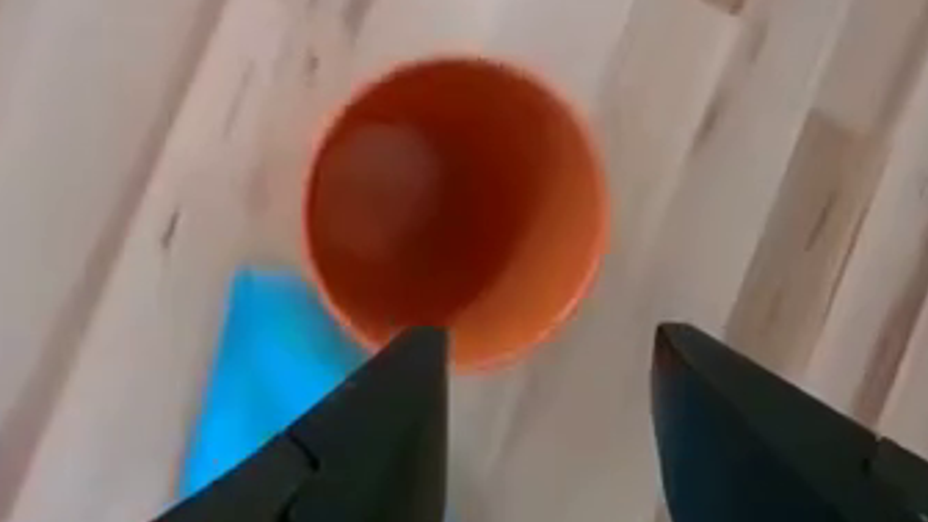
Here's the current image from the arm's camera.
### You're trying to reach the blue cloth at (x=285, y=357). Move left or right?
Left.

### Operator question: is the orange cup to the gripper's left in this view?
Yep.

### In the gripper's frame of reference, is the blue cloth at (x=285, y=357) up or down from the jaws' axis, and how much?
Down by 9.1 centimeters.

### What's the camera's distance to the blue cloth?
Roughly 29.7 centimeters.

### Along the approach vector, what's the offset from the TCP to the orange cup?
Roughly 20.3 centimeters.

